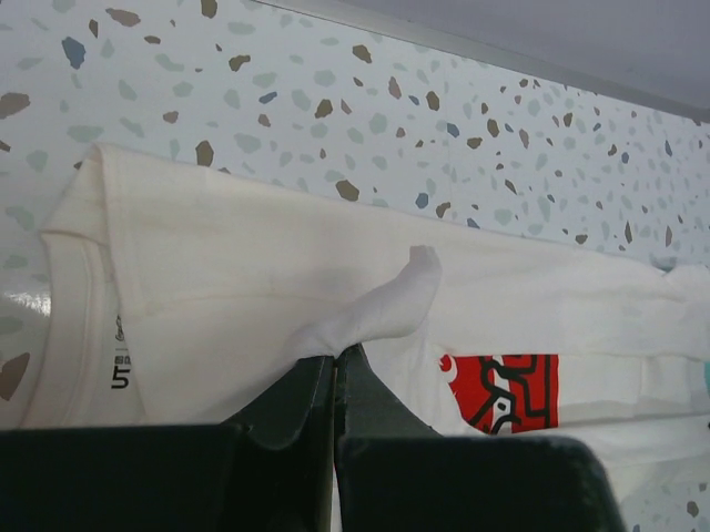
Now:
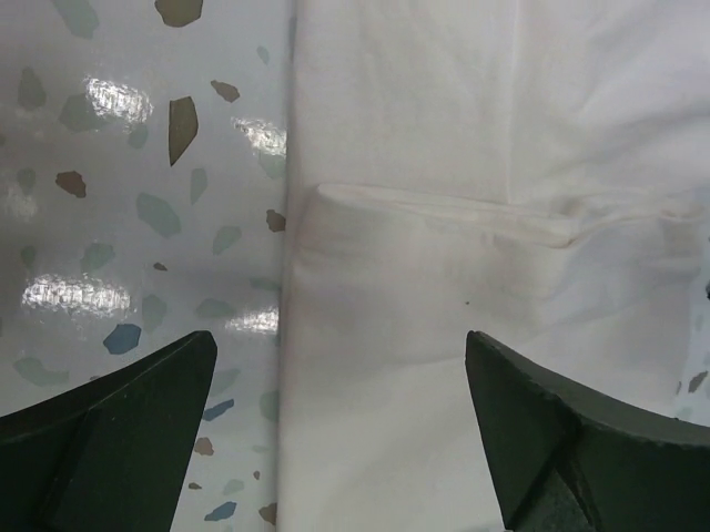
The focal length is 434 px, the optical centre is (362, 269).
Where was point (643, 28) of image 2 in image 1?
[421, 224]
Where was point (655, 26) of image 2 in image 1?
[428, 220]
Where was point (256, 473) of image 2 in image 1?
out of view
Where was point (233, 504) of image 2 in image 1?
out of view
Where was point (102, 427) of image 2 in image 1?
on the gripper
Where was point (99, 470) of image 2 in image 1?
on the gripper
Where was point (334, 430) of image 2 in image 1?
out of view
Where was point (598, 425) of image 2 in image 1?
on the gripper
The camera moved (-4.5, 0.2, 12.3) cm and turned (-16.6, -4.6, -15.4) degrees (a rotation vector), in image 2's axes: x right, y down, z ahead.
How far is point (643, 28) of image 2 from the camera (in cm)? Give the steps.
Match in image 1: (421, 224)
Lens distortion: small
Corrected for the turn = (421, 224) rotated by (16.6, 4.6, 15.4) degrees = (491, 113)
Disparity in x = 491 - 643 = -152 px
Pixels from centre = 491 - 362 = 129 px
Depth = (focal length · move right - pixels from centre · move ahead) / disparity = (434 · (-4.5) - 129 · 12.3) / (-152) = (-1953 - 1586.7) / (-152) = -3539.7 / (-152) = 23.3 cm
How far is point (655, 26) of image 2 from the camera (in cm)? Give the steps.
Match in image 1: (428, 220)
Lens distortion: small
Corrected for the turn = (428, 220) rotated by (16.6, 4.6, 15.4) degrees = (500, 111)
Disparity in x = 500 - 655 = -155 px
Pixels from centre = 500 - 362 = 138 px
Depth = (focal length · move right - pixels from centre · move ahead) / disparity = (434 · (-4.5) - 138 · 12.3) / (-155) = (-1953 - 1697.4) / (-155) = -3650.4 / (-155) = 23.6 cm
